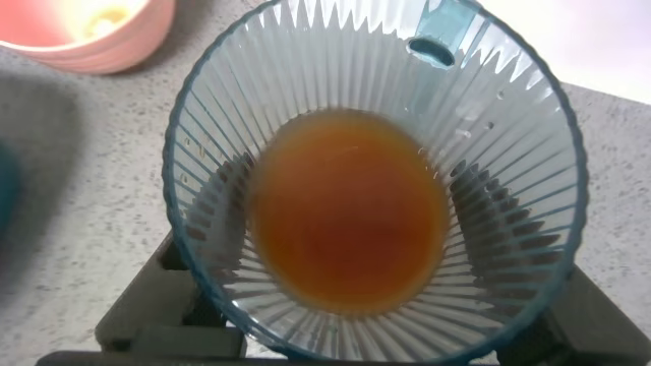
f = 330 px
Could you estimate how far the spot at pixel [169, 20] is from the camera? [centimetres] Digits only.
26.9
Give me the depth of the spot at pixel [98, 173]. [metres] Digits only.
0.271
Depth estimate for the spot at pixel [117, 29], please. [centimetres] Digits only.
22.6
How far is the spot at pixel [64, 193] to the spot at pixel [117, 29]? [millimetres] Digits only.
139
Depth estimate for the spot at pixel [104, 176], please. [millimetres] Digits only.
271
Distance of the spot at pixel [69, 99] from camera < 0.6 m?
yes
